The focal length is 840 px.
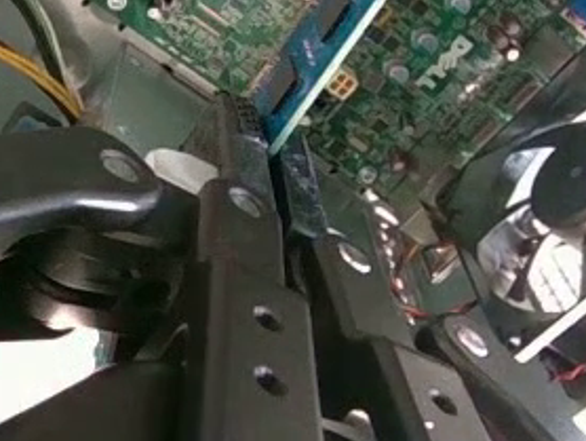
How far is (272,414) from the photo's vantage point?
0.270 feet

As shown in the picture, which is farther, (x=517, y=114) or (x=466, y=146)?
(x=466, y=146)

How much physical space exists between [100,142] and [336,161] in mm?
258

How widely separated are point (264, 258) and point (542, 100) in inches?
8.52

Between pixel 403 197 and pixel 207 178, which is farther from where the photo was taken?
pixel 403 197

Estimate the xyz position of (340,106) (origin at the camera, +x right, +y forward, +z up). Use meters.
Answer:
(0.019, 0.355, 0.048)

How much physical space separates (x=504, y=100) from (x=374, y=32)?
6.5cm

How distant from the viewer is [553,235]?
0.887 feet

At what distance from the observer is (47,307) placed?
113 mm

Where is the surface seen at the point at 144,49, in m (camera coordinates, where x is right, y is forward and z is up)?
(-0.062, 0.341, 0.071)

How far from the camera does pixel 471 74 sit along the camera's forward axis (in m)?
0.353

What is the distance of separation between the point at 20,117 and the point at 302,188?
24.6 centimetres

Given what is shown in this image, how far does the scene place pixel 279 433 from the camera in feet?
0.264

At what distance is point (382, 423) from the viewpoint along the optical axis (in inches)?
3.74

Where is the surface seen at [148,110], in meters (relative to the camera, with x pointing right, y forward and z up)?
(-0.059, 0.335, 0.045)

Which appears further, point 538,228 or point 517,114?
point 517,114

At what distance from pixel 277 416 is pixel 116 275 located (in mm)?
41

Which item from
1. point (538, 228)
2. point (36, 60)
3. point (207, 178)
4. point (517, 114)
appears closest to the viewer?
point (207, 178)

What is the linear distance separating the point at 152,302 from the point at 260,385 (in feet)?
0.111

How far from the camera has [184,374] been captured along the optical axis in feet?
0.292

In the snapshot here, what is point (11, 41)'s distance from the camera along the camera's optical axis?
1.082 ft

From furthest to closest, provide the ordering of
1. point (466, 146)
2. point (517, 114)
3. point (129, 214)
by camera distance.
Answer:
point (466, 146) > point (517, 114) > point (129, 214)

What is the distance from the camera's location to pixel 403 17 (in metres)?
0.336
